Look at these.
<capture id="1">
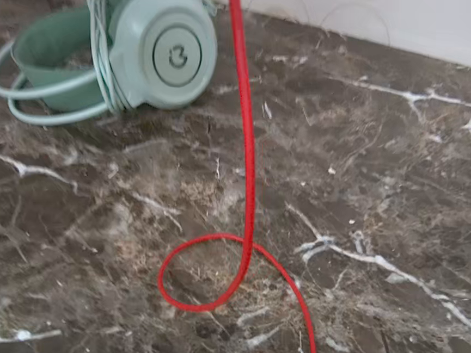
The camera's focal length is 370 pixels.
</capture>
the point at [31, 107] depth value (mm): 418
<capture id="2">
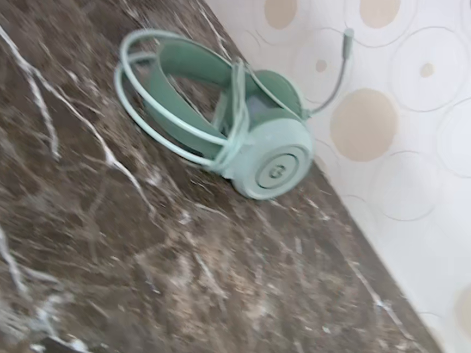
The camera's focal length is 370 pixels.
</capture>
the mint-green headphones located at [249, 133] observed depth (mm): 381
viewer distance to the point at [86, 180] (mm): 310
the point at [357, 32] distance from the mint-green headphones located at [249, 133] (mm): 301
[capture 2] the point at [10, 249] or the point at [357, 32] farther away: point at [357, 32]
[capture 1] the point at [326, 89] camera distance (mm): 421
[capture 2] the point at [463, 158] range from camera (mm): 510
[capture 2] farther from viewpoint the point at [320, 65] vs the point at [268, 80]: point at [320, 65]
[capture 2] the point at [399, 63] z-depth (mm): 543
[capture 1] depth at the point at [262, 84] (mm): 431
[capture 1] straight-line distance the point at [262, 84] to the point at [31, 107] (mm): 248
